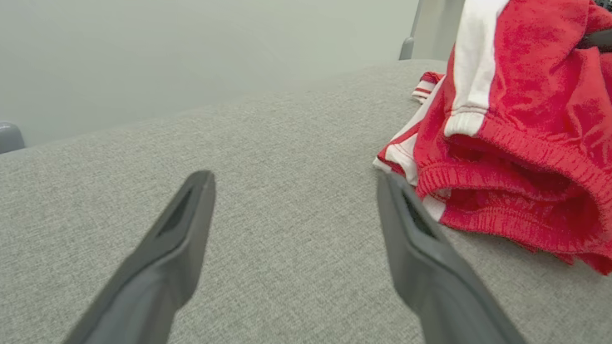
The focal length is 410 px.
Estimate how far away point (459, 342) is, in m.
0.07
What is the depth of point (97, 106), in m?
0.64
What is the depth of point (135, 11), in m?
0.60
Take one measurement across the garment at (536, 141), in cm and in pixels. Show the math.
Actual size ≈ 15.5 cm
Edge pixels: (486, 232), (609, 12)
Size in pixels = √((609 − 486)² + (232 − 12)²) = 252 px
